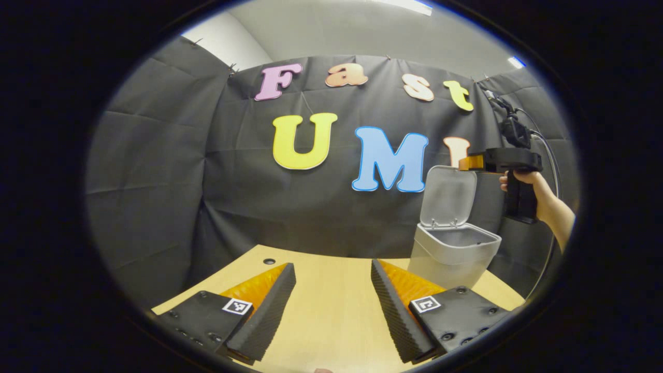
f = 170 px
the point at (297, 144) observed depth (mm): 760
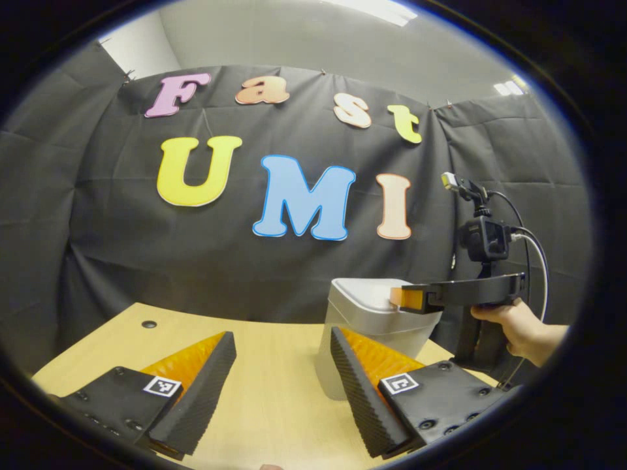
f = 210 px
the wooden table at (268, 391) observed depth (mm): 348
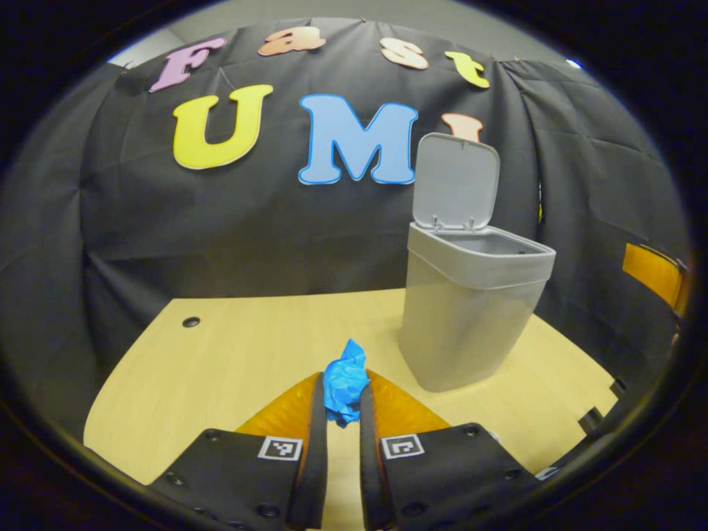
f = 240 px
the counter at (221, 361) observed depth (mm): 396
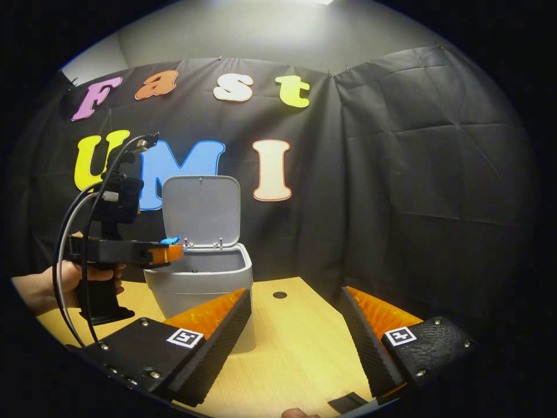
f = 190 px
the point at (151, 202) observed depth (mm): 602
